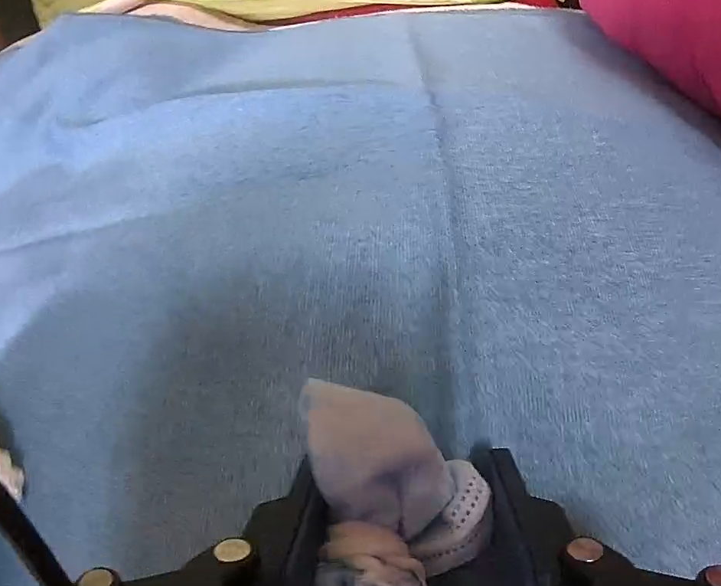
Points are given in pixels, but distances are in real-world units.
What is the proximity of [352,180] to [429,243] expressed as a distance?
5.4cm

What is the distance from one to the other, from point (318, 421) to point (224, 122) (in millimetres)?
230

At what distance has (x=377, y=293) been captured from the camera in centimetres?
16.1

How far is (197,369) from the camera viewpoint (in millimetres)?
154

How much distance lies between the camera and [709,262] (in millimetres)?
151

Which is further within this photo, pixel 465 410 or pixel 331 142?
pixel 331 142

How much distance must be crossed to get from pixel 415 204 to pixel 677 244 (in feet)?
0.36

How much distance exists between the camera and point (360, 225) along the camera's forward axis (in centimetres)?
18.4

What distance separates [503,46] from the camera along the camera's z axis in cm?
31.0

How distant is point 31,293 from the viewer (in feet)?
0.67

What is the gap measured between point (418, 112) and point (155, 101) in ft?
0.73

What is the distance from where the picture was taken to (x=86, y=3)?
606 millimetres

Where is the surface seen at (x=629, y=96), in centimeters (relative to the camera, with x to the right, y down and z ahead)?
(16.8, -13.2, 24.8)

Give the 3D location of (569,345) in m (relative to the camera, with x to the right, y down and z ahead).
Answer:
(0.065, 0.016, 0.136)

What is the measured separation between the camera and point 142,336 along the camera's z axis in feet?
0.55

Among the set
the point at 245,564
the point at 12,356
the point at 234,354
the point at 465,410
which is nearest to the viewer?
the point at 245,564

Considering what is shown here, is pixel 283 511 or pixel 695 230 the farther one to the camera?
pixel 695 230

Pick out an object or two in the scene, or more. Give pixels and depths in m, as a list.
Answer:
- blue fleece blanket [471, 225]: 0.175 m
